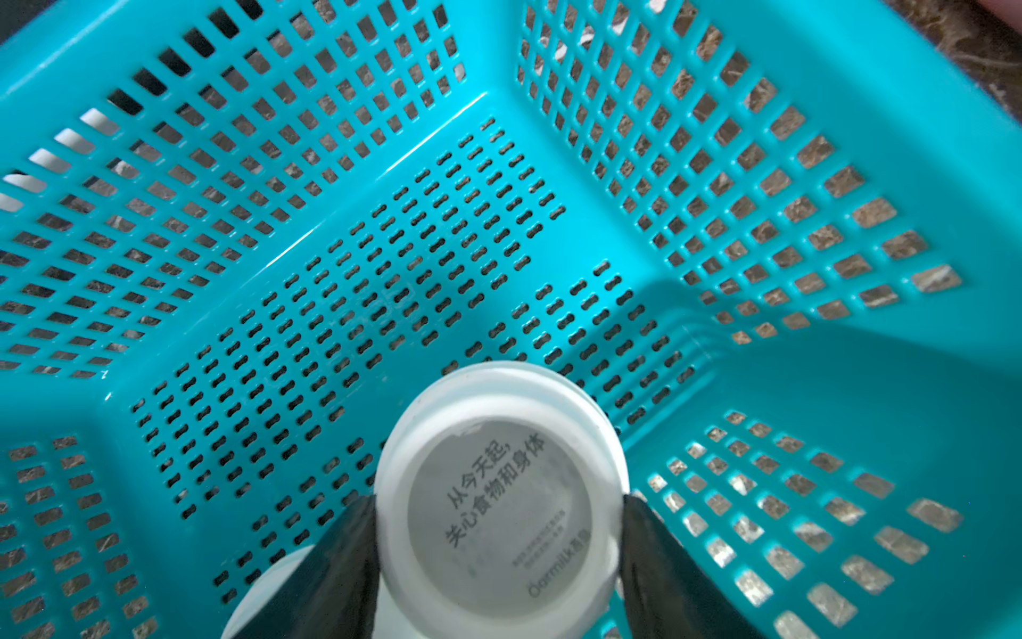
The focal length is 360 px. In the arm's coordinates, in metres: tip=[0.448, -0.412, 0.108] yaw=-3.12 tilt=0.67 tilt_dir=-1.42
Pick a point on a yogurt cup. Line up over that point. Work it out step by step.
Yogurt cup: at (498, 443)
Going straight down, the gripper lands at: (503, 510)
Error right in the image: about -0.001 m
Error up in the image: about 0.017 m
Image right, in the arm's axes = (cos(yaw), sin(yaw)) = (cos(-3.12), sin(-3.12)) = (-1.000, -0.022)
Image up, in the arm's axes = (-sin(yaw), cos(yaw)) = (0.022, -1.000)
Move = error right * image right + error up * image up = -0.001 * (-1.000, -0.022) + 0.017 * (0.022, -1.000) = (0.001, -0.017) m
Target = tip + move = (0.448, -0.412) + (0.001, -0.017) = (0.449, -0.429) m
Length of the move = sqrt(0.001^2 + (-0.017)^2) = 0.017 m
Lined up to begin with (within 0.02 m)? 0.017 < 0.02, so yes
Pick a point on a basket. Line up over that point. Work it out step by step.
Basket: at (719, 166)
Going straight down, the gripper lands at: (503, 510)
Error right in the image: about 0.073 m
Error up in the image: about 0.098 m
Image right, in the arm's axes = (cos(yaw), sin(yaw)) = (cos(-3.12), sin(-3.12)) = (-1.000, -0.022)
Image up, in the arm's axes = (-sin(yaw), cos(yaw)) = (0.022, -1.000)
Move = error right * image right + error up * image up = 0.073 * (-1.000, -0.022) + 0.098 * (0.022, -1.000) = (-0.071, -0.100) m
Target = tip + move = (0.448, -0.412) + (-0.071, -0.100) = (0.377, -0.512) m
Length of the move = sqrt((-0.071)^2 + (-0.100)^2) = 0.123 m
Lined up to begin with (within 0.02 m)? 0.123 >= 0.02, so no
